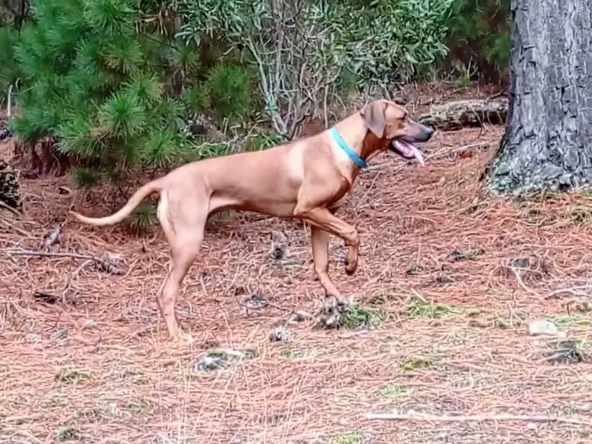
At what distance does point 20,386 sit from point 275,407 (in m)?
1.06

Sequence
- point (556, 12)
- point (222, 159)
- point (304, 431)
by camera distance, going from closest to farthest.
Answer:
1. point (304, 431)
2. point (222, 159)
3. point (556, 12)

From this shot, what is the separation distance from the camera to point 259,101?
7.19 metres

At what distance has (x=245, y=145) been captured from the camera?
6791mm

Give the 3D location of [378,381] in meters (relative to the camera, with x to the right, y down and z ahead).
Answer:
(0.30, 0.58, 3.66)

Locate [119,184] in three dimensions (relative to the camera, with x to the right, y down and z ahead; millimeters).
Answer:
(-1166, -251, 6665)

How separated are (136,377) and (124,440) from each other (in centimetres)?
72

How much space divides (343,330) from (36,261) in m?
2.36

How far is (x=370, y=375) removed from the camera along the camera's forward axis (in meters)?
3.73

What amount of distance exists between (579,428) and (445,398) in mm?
492

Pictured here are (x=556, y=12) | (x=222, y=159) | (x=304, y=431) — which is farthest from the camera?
(x=556, y=12)

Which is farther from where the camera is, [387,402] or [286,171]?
[286,171]

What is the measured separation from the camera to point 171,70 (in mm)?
6867

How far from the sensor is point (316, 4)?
22.6 ft

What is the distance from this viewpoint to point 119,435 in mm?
3239

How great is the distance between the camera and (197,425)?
3293 millimetres

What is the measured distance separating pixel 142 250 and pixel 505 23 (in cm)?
529

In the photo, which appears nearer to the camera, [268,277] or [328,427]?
[328,427]

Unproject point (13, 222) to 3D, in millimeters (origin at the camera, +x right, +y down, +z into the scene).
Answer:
(-1880, 6, 6690)

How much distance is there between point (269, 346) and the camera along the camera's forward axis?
168 inches

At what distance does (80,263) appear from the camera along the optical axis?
6.12 meters

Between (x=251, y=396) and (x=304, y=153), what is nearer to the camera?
(x=251, y=396)

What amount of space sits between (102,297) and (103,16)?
68.6 inches
